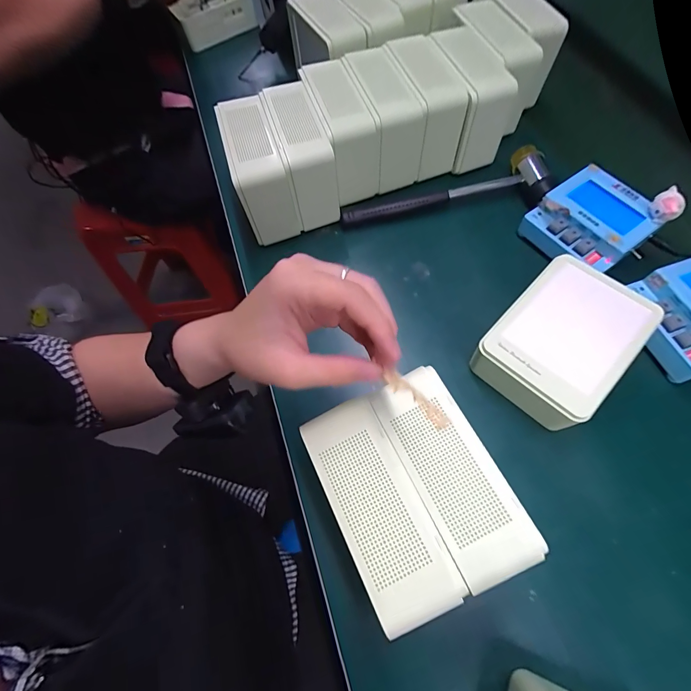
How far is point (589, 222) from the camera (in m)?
0.371
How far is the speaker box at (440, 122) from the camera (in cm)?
45.3
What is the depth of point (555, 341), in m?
0.310
